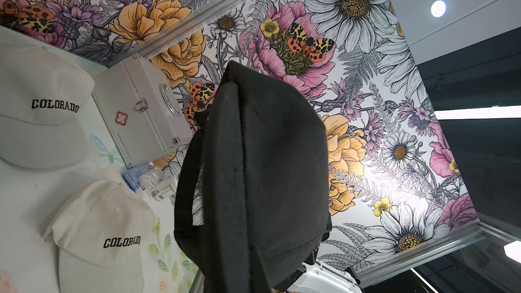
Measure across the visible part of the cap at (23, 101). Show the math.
Actual span ≈ 19.4 cm
Edges: (19, 165), (28, 46)
Span in the image = √((28 - 19)² + (165 - 46)²) = 119 px
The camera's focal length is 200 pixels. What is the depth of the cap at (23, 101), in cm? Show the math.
Distance from the camera = focal length × actual span / span in the image = 200 × 19.4 / 119 = 32.6 cm
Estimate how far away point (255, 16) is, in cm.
71.2
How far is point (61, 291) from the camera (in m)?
0.308
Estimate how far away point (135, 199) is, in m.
0.437
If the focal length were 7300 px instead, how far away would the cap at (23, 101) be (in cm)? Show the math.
Distance from the camera = focal length × actual span / span in the image = 7300 × 19.4 / 119 = 1190.1 cm
